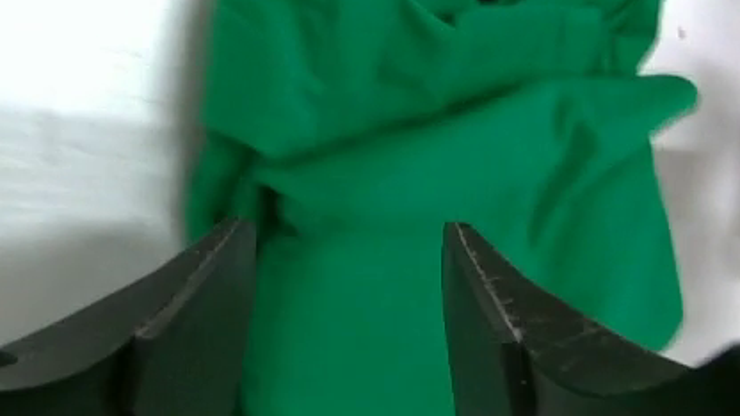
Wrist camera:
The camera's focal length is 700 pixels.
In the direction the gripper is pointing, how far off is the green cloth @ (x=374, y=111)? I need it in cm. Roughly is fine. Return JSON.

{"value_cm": 7}

